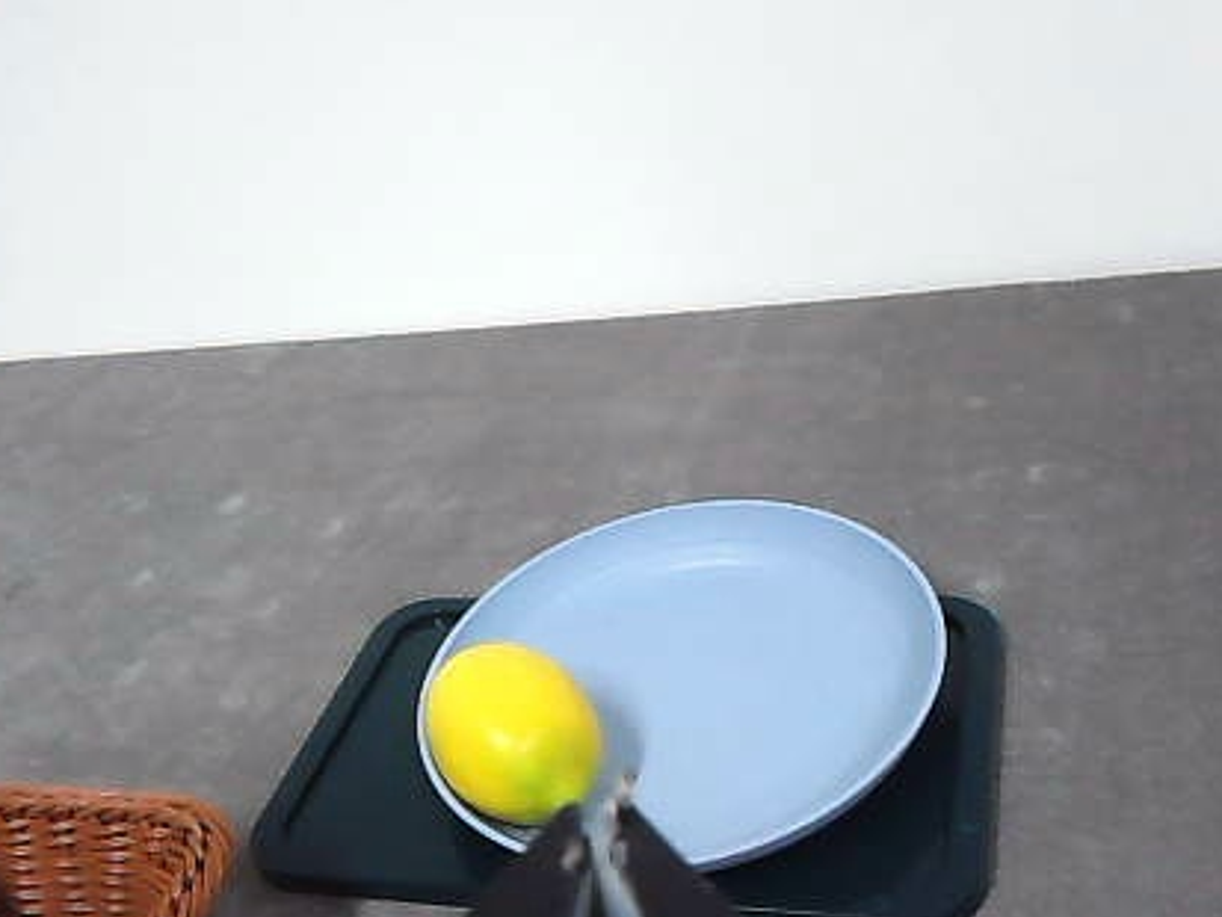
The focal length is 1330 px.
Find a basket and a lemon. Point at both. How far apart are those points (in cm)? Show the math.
Basket: at (90, 882), depth ≈ 46.3 cm
Lemon: at (510, 720), depth ≈ 45.4 cm
Gap across the image ≈ 15.6 cm
Depth gap = 46.3 - 45.4 = 0.9 cm
Total distance = sqrt(gap across the image^2 + depth gap^2) = sqrt(15.6^2 + 0.9^2) = 15.6 cm
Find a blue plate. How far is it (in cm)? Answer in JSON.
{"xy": [755, 643], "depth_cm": 52.7}
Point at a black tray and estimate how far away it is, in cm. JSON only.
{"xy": [353, 823], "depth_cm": 50.2}
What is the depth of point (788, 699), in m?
0.498
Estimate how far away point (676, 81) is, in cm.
74.2
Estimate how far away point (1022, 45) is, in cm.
68.4
